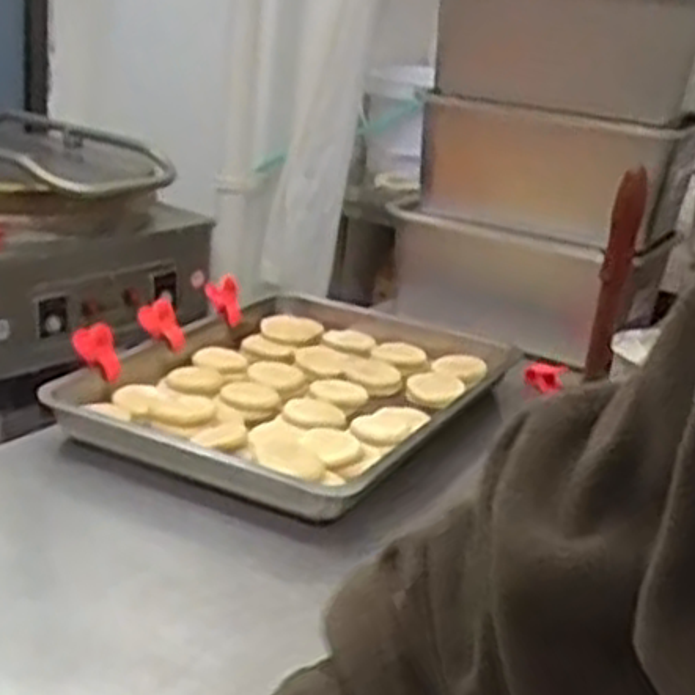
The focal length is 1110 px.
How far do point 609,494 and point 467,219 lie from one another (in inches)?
47.48

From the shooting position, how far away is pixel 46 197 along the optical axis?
210.1cm

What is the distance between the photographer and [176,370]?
47.13 inches

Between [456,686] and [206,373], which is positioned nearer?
[456,686]

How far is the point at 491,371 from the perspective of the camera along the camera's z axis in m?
1.301

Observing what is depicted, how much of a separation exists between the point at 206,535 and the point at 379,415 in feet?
0.965

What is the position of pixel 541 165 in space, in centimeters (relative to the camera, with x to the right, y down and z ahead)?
(25.0, -23.4, 146.9)

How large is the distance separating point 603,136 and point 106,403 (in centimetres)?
73.4

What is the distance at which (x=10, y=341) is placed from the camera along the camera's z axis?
2048mm

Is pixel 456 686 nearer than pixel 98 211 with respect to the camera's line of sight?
Yes

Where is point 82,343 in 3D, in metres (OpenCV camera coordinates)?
(-0.269, -0.004, 1.120)

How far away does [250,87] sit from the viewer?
2775 millimetres

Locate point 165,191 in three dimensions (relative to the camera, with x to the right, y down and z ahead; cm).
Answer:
(-38.0, -32.8, 232.7)

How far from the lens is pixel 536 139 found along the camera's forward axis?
1482mm

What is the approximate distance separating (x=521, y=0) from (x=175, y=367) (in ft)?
2.266

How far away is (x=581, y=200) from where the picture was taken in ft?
4.745

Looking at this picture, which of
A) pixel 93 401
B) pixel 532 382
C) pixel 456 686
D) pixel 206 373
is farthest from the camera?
pixel 532 382

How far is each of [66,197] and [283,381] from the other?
103.9 cm

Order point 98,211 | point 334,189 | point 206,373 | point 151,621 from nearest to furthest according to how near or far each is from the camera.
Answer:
point 151,621
point 206,373
point 98,211
point 334,189

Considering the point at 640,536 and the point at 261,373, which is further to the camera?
the point at 261,373

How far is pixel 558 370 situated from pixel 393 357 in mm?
195

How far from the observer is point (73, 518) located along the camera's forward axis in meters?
0.911

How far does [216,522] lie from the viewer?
91.9 centimetres
